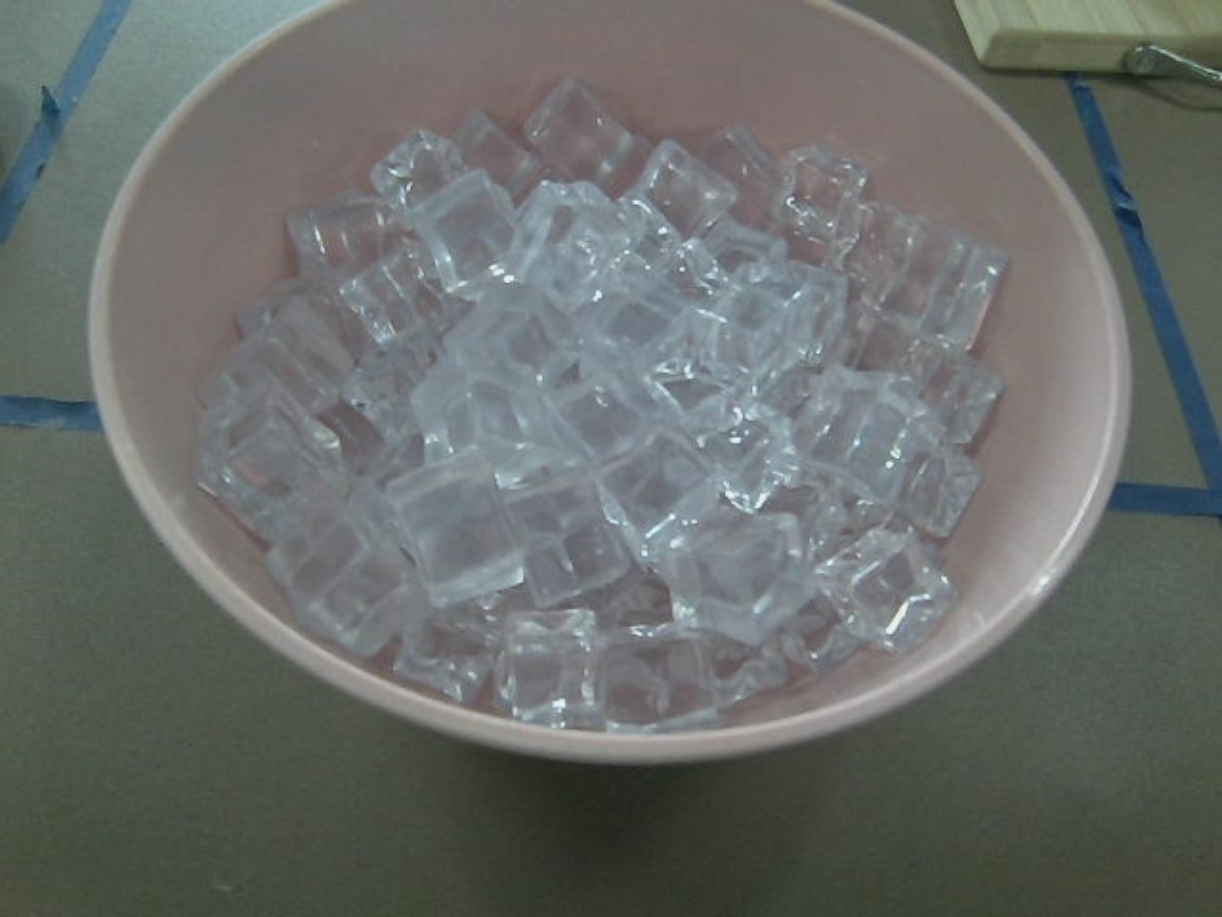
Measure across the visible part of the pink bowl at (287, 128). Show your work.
Real span ≈ 19.7 cm
Edge pixels: (96, 381), (1129, 381)
Apparent span = 1129 - 96 = 1033 px
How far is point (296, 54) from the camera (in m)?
0.211
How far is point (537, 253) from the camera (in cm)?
22.3
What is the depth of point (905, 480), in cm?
20.3
